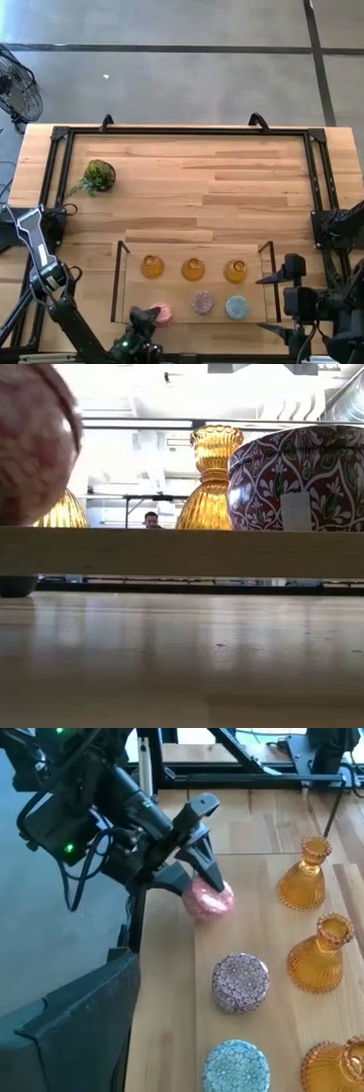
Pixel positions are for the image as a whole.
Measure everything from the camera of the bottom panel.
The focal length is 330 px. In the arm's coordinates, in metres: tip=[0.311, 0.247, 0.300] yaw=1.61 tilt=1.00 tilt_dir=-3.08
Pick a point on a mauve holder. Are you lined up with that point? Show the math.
Mauve holder: at (240, 980)
Going straight down, the gripper lands at: (250, 1082)
Error right in the picture: about -0.008 m
Error up in the picture: about 0.099 m
Picture right, in the arm's axes = (cos(yaw), sin(yaw)) = (cos(1.61), sin(1.61)) = (-0.039, 0.999)
Picture up, in the arm's axes = (-sin(yaw), cos(yaw)) = (-0.999, -0.039)
Move = error right * picture right + error up * picture up = -0.008 * (-0.039, 0.999) + 0.099 * (-0.999, -0.039) = (-0.099, -0.012) m
Target = tip + move = (0.311, 0.247) + (-0.099, -0.012) = (0.212, 0.235) m
Distance to move = sqrt((-0.099)^2 + (-0.012)^2) = 0.100 m
Lined up (within 0.02 m)? 0.100 >= 0.02, so no
